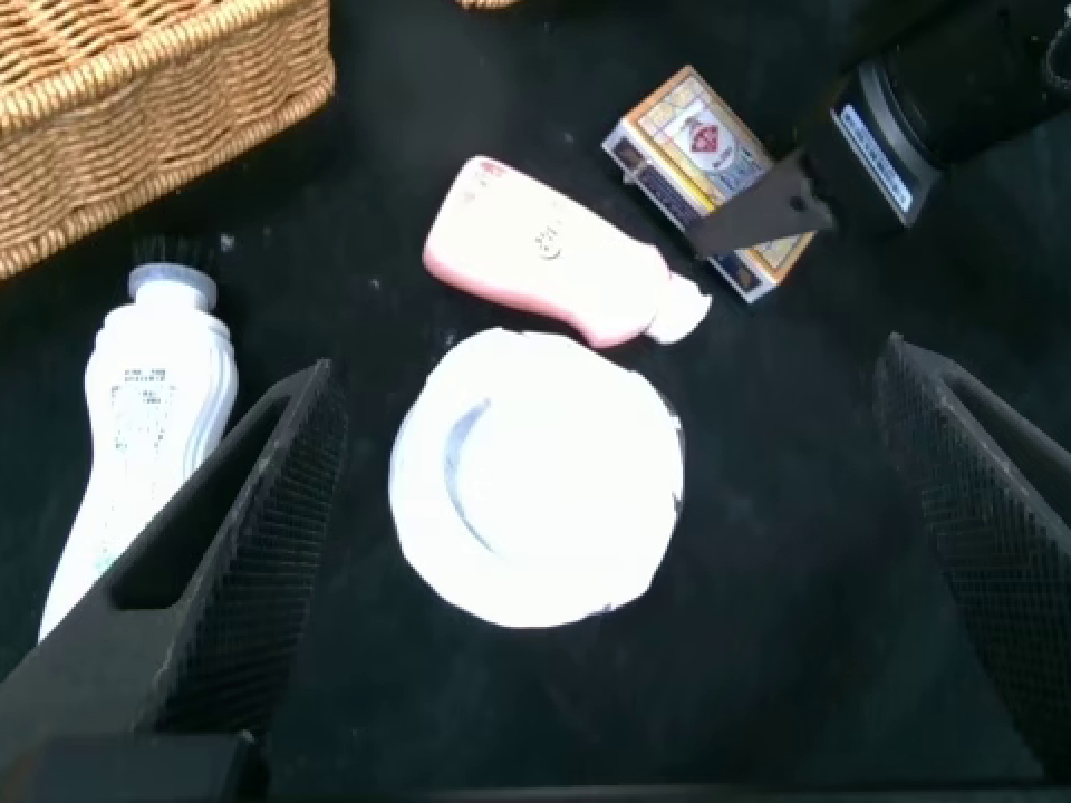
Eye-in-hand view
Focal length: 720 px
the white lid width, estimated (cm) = 9.8
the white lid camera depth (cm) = 24.3
